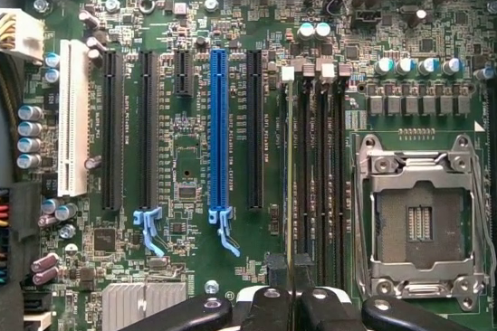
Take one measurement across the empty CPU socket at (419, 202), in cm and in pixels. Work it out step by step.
True size ≈ 8.4 cm
Endpoints: (418, 151), (422, 298)
Apparent size = √((422 - 418)² + (298 - 151)²) = 147 px
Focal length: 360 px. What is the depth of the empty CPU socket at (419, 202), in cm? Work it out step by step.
Depth = focal length × true size / apparent size = 360 × 8.4 / 147 = 20.6 cm
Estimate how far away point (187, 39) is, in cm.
21.0
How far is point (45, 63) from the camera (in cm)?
20.6
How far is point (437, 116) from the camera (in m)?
0.21
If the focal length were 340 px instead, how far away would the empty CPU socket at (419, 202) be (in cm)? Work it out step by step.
Depth = focal length × true size / apparent size = 340 × 8.4 / 147 = 19.4 cm
